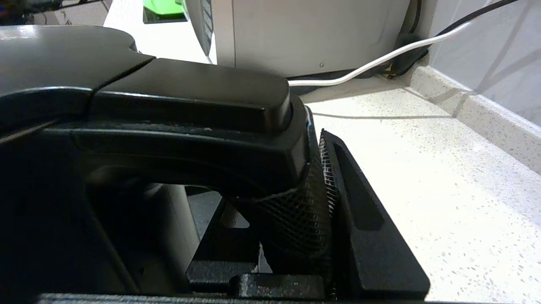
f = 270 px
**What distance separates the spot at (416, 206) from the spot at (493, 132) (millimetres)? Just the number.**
198

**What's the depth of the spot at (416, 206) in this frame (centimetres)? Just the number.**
30.8

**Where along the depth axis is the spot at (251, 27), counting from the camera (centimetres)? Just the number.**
38.9

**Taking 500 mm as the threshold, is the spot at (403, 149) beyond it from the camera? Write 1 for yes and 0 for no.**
0

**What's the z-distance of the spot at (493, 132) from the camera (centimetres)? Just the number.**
39.0

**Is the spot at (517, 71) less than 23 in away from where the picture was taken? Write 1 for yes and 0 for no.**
1

